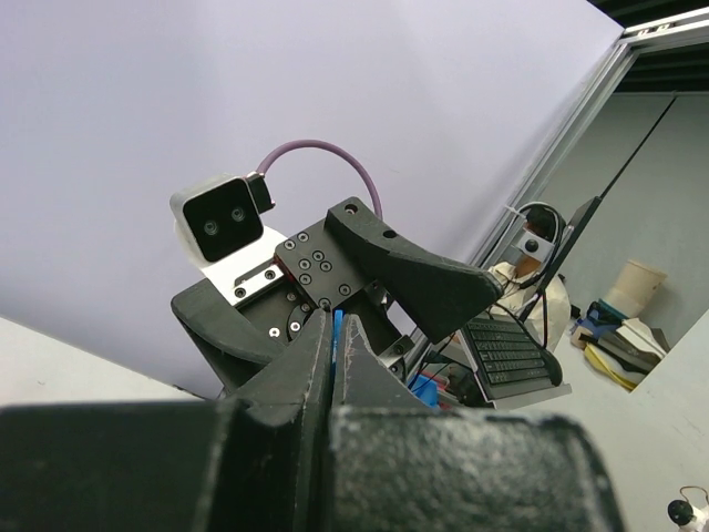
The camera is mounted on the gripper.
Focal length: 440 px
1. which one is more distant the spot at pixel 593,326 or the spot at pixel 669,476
The spot at pixel 593,326
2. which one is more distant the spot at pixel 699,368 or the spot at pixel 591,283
The spot at pixel 591,283
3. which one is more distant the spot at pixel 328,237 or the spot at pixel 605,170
The spot at pixel 605,170
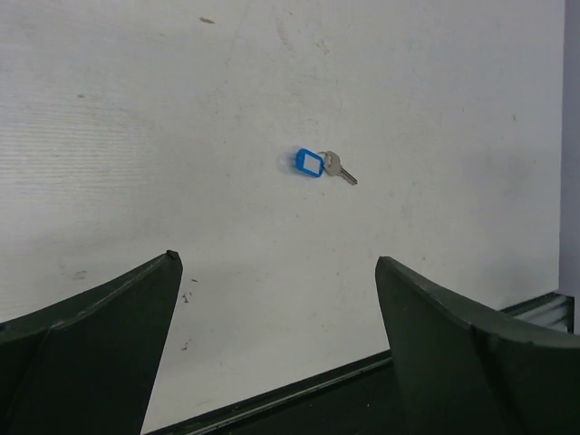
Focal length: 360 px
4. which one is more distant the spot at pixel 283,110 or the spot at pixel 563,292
The spot at pixel 563,292
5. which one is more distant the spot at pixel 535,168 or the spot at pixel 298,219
The spot at pixel 535,168
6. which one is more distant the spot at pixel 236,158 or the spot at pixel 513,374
The spot at pixel 236,158
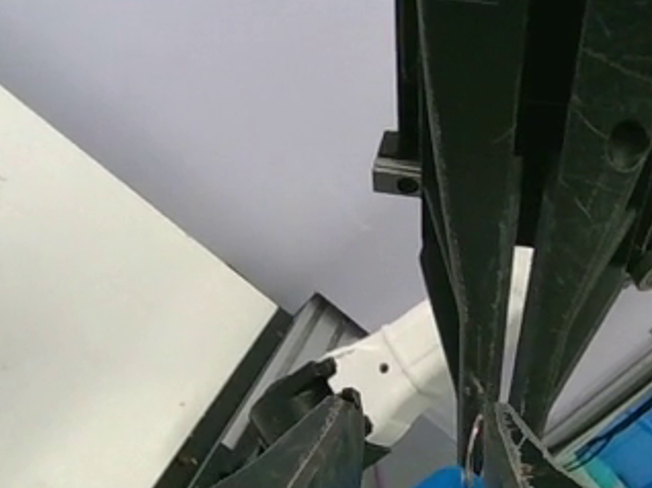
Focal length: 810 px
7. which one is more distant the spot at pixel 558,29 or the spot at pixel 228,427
The spot at pixel 228,427
